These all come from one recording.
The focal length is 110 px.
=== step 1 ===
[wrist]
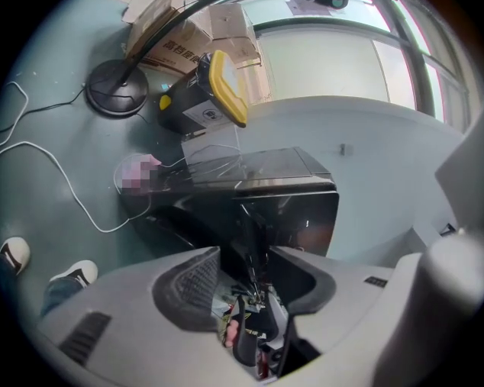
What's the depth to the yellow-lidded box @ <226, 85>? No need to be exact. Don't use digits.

Forty-four centimetres

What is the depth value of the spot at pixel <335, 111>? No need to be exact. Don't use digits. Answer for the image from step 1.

Fifty-three centimetres

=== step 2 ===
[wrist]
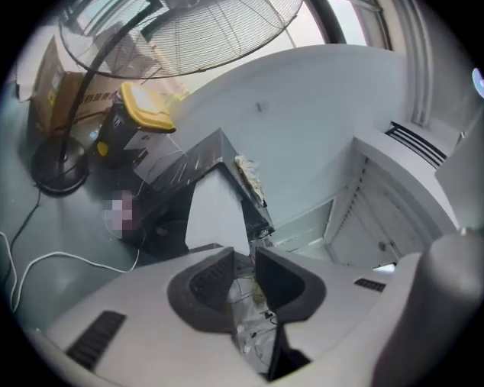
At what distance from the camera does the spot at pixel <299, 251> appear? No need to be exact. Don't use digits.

Four hundred eighty-eight centimetres

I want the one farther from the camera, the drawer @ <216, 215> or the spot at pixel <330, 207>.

The spot at pixel <330, 207>

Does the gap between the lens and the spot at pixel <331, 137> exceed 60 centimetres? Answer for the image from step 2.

Yes

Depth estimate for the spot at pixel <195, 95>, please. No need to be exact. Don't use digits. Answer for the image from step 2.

Sixty-eight centimetres

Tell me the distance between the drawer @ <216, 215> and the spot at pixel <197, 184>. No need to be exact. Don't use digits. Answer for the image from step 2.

Sixteen centimetres

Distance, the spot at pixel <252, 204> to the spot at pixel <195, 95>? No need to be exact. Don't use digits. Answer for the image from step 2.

Ninety-one centimetres

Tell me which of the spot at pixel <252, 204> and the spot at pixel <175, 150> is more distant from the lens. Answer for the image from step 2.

The spot at pixel <175, 150>

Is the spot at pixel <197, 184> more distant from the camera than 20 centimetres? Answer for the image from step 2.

Yes

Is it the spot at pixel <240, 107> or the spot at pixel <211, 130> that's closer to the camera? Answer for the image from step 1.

The spot at pixel <240, 107>

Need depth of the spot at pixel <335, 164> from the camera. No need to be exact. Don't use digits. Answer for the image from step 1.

Sixty-eight centimetres

